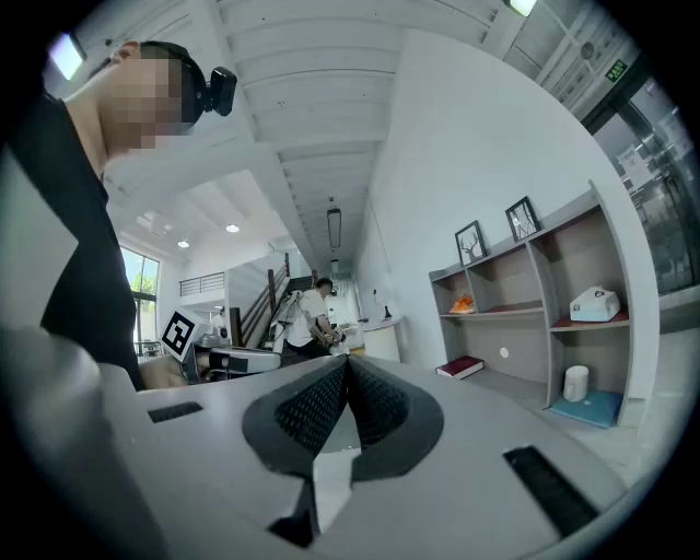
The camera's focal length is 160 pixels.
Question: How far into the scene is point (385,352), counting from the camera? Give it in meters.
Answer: 1.358m.

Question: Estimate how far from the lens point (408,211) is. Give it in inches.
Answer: 52.3in.

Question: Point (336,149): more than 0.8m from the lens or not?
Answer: Yes.

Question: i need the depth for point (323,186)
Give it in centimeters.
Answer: 212.1cm.

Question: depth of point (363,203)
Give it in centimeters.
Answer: 262.4cm.

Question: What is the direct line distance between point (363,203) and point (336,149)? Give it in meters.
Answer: 1.132m.

